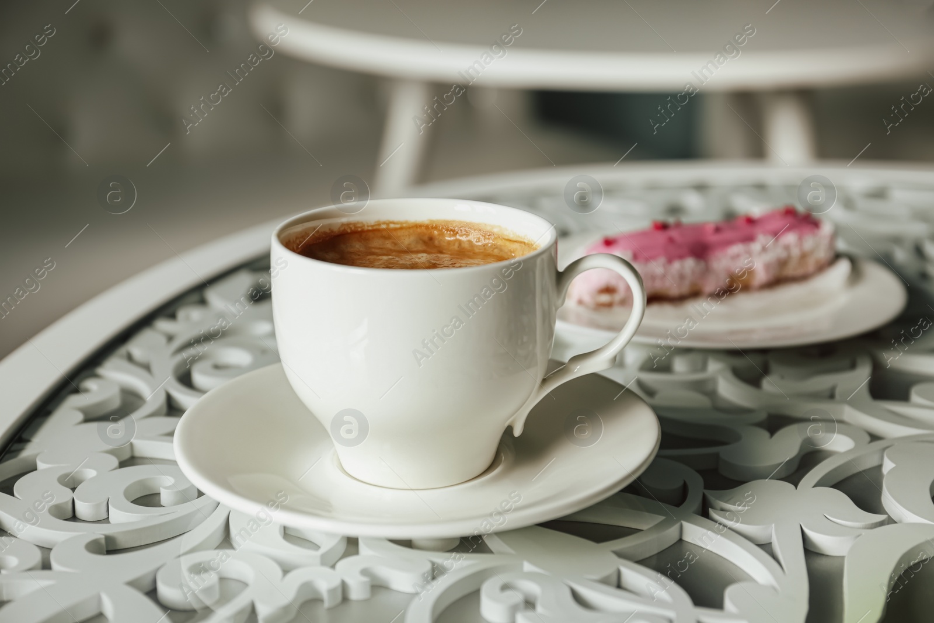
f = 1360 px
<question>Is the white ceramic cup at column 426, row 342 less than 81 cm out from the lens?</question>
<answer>Yes.</answer>
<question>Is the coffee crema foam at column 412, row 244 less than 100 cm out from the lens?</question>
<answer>Yes.</answer>
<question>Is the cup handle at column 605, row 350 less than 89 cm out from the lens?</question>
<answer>Yes.</answer>
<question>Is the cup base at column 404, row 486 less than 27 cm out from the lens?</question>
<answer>No.</answer>
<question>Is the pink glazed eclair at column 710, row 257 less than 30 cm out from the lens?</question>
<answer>No.</answer>
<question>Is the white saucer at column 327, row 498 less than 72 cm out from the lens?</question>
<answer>Yes.</answer>
